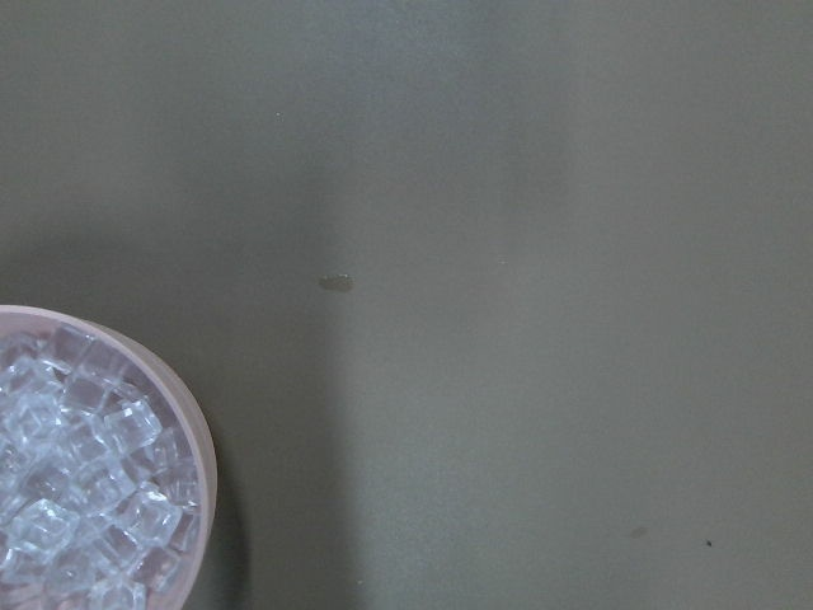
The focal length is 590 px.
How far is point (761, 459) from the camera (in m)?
0.385
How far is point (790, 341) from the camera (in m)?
0.383
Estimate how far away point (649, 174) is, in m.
0.381
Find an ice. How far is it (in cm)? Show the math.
Pixel: (134, 426)
Opposite edges: (122, 405), (145, 445)
Size in the image = √((145 - 122)² + (445 - 405)²) = 46 px
True size ≈ 2.6 cm
Distance from the camera = focal length · true size / size in the image = 590 · 2.6 / 46 = 33.3 cm
